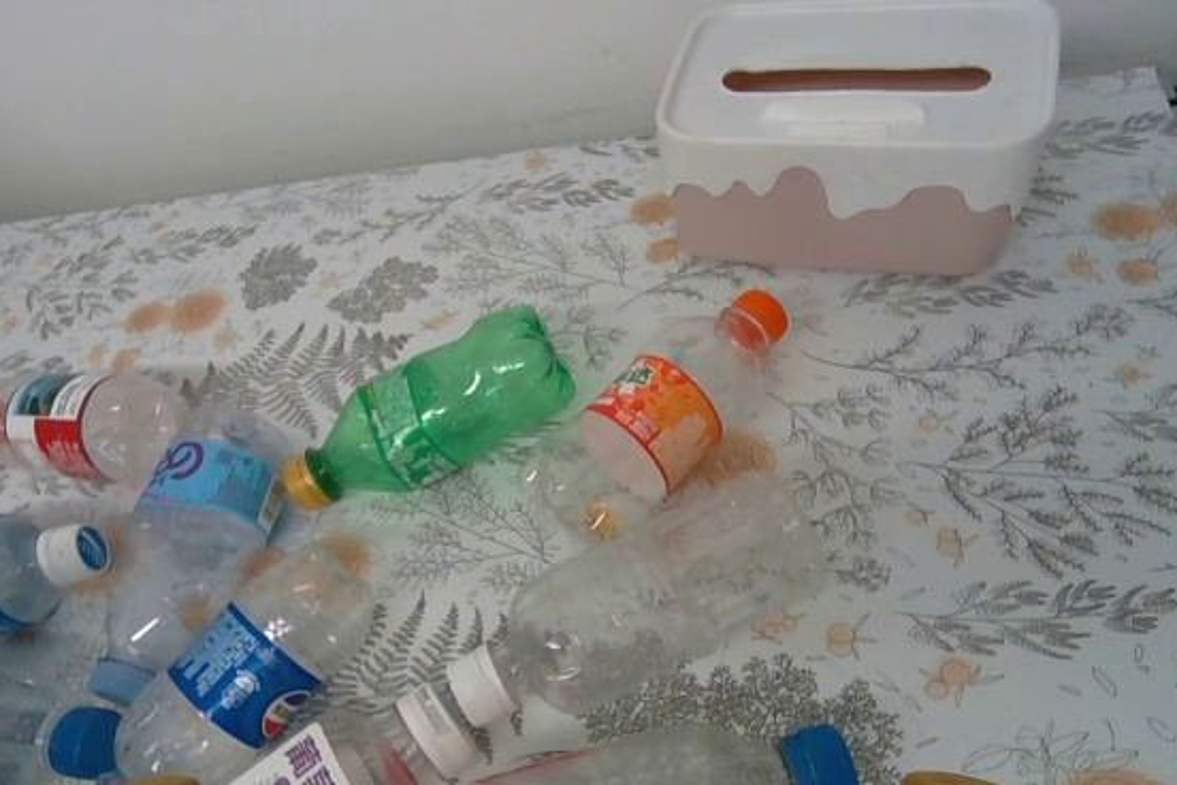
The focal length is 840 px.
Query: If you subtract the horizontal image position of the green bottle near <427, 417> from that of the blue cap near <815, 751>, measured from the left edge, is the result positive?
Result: yes
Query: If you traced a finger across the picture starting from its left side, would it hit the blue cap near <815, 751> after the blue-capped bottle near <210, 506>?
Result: yes
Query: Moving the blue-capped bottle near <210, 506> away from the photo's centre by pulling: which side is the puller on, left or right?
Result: left
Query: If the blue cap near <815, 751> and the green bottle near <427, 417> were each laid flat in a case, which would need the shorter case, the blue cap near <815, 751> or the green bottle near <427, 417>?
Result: the blue cap
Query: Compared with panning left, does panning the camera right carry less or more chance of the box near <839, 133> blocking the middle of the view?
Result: more
